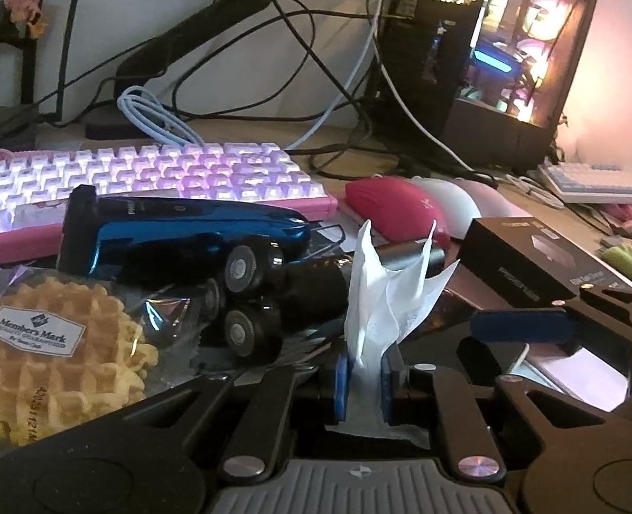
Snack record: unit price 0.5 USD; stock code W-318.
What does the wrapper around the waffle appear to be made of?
The wrapper appears to be made of clear plastic.

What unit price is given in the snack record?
The unit price given is 0.5 USD.

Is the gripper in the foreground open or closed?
The gripper is mostly closed, with its jaws brought together around a white tissue-like item.

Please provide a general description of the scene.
The photo shows a cluttered desk with a pink keyboard with lit keys, several computer mice, a packaged waffle, a shiny blue and black device and some dark cylindrical objects. Loose cables and a computer case with glowing lights are visible in the background. Parts of a dark robotic gripper occupy the foreground.

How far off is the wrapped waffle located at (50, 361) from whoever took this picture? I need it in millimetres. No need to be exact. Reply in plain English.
The depth is 115mm.

